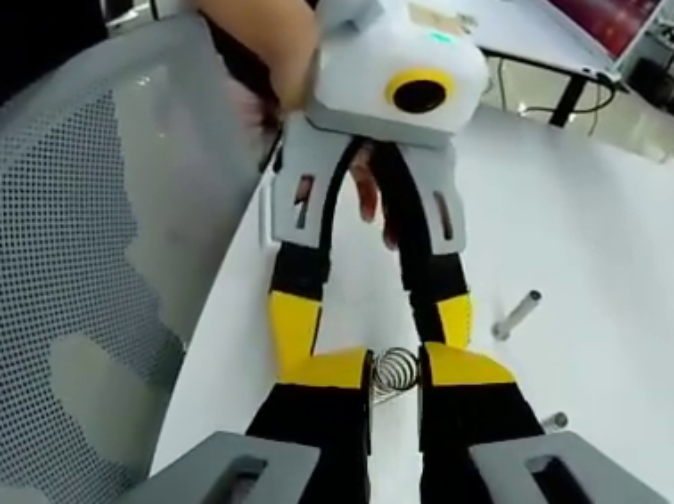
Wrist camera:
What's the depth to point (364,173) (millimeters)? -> I'd estimate 222 mm.
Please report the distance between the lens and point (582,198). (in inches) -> Depth: 16.6 in.
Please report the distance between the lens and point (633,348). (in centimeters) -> Roughly 28.1 cm.
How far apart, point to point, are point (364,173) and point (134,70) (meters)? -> Looks like 0.173 m.
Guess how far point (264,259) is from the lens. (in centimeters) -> Roughly 30.1 cm from the viewpoint.
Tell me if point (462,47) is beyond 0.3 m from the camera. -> no
